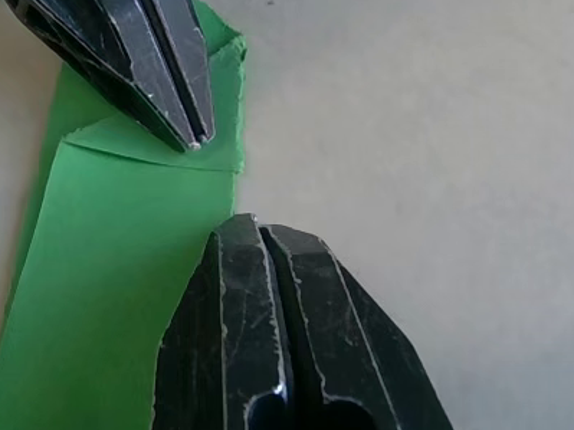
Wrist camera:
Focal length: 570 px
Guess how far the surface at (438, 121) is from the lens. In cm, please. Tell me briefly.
I'd estimate 12.1 centimeters.

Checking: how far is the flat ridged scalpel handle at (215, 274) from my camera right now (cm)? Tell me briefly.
This photo doesn't show any flat ridged scalpel handle.

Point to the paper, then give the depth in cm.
(108, 291), 9.5 centimeters

